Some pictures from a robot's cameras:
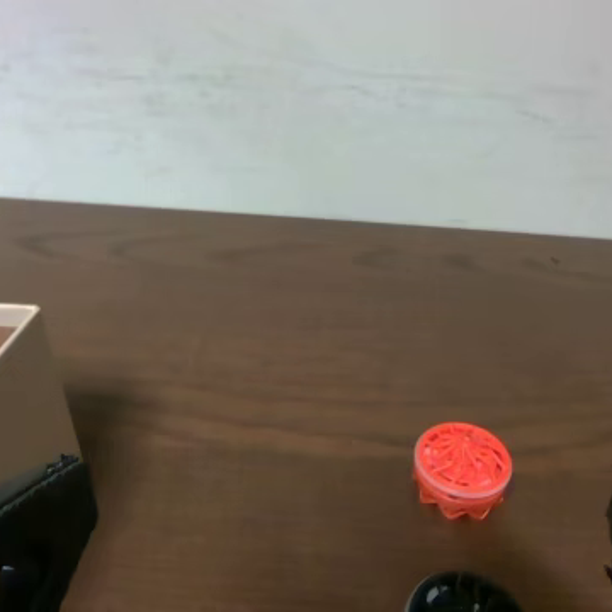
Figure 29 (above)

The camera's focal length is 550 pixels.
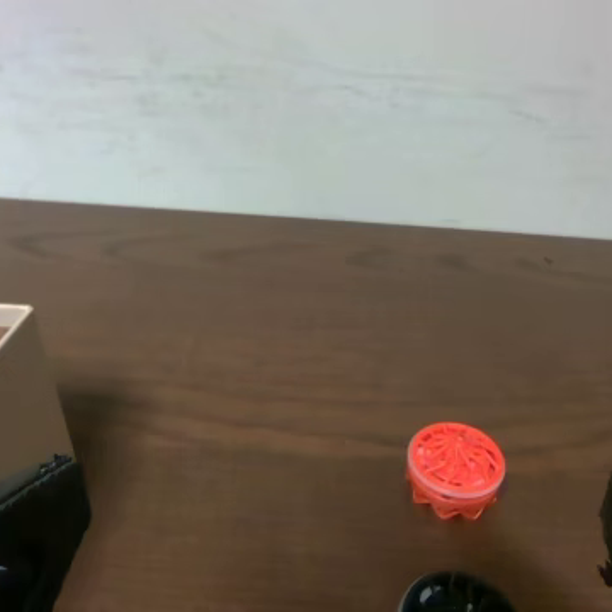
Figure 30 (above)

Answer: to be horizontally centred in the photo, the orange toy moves left.
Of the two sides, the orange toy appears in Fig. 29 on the right.
